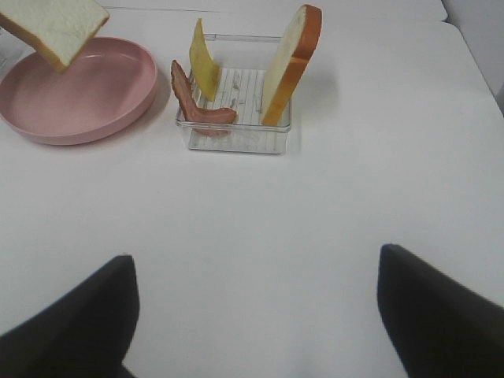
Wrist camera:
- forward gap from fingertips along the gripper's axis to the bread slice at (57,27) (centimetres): 36.4
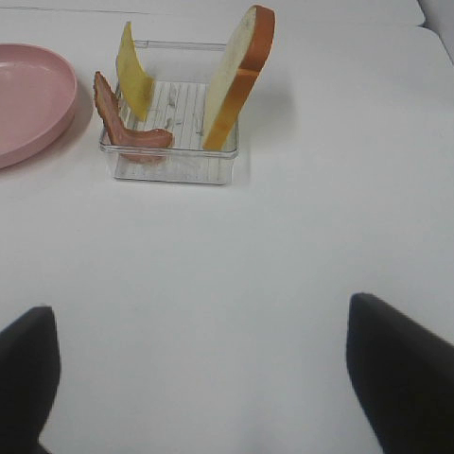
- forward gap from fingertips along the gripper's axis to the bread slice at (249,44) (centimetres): 34.5
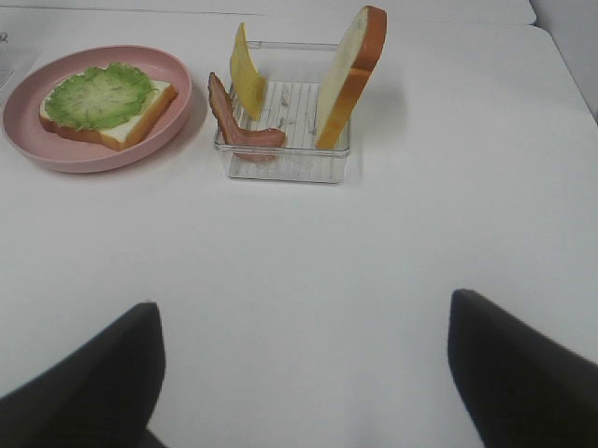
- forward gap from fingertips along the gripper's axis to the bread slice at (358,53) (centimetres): 34.2
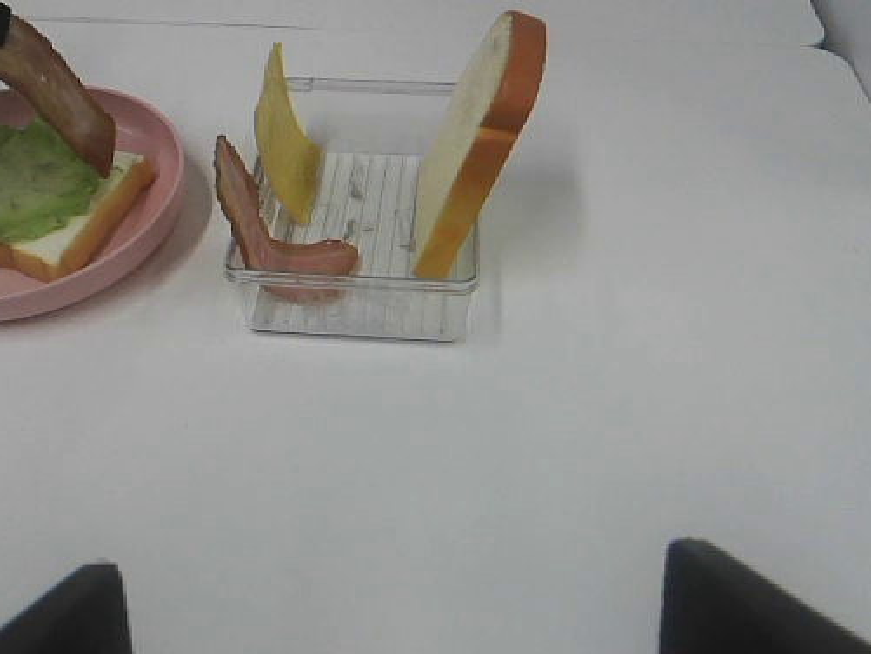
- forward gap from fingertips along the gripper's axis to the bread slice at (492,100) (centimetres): 34.2
